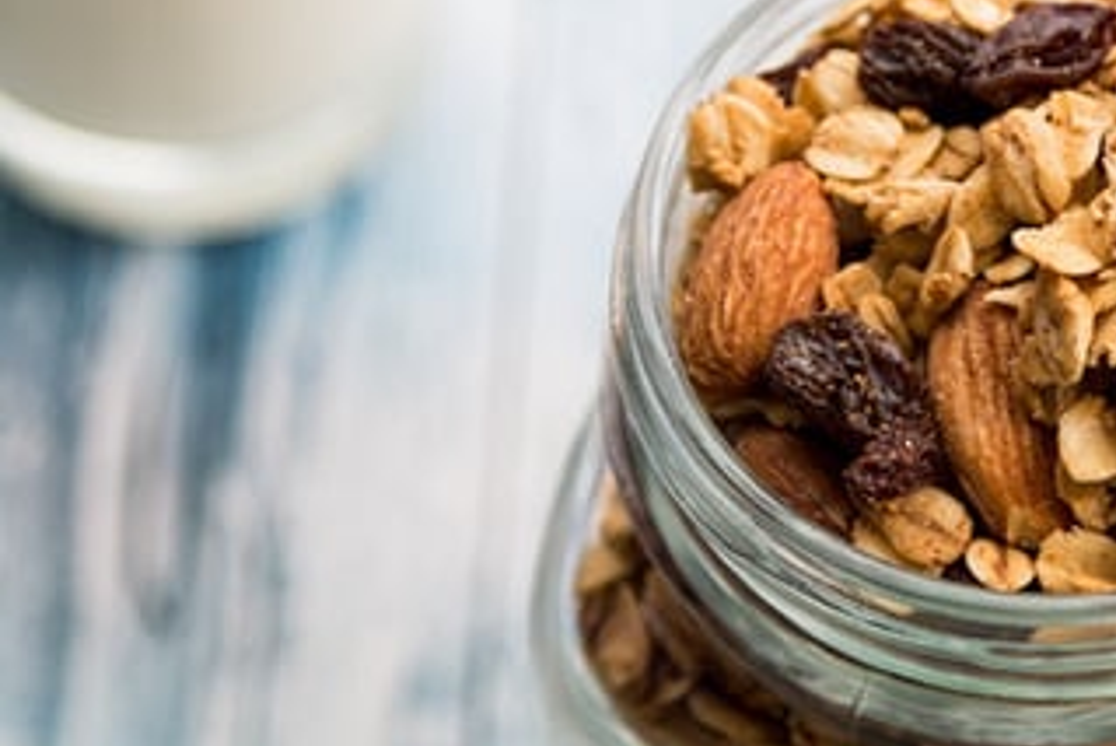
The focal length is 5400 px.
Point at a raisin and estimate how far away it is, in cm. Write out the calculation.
Location: (844, 376)
Edges: (771, 341), (925, 418)
Span in the image = √((925 − 771)² + (418 − 341)²) = 172 px
True span ≈ 1.3 cm
Depth = focal length × true span / span in the image = 5400 × 1.3 / 172 = 40.8 cm
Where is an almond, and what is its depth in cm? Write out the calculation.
Location: (991, 422)
Edges: (956, 302), (1030, 548)
Span in the image = √((1030 − 956)² + (548 − 302)²) = 257 px
True span ≈ 2.0 cm
Depth = focal length × true span / span in the image = 5400 × 2.0 / 257 = 42.0 cm
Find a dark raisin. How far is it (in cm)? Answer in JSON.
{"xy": [1040, 50], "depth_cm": 43.6}
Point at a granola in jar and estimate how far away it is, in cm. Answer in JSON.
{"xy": [1054, 628], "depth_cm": 41.6}
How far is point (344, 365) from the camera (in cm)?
59.8
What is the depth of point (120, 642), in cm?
58.1
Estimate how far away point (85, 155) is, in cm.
59.3
